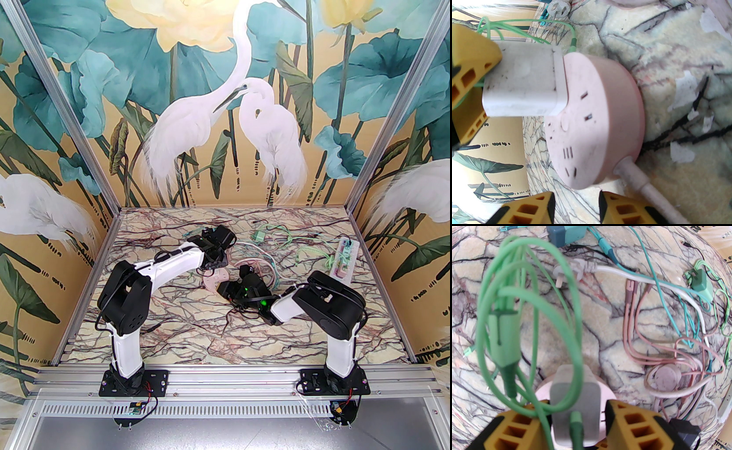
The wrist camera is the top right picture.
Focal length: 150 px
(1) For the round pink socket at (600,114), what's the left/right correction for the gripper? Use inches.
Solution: Right by 0.3 in
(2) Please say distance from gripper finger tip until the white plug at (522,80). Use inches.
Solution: 3.1 in
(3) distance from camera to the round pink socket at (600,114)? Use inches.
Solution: 2.7 in
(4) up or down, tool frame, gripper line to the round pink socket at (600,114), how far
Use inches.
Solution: Up by 2.1 in
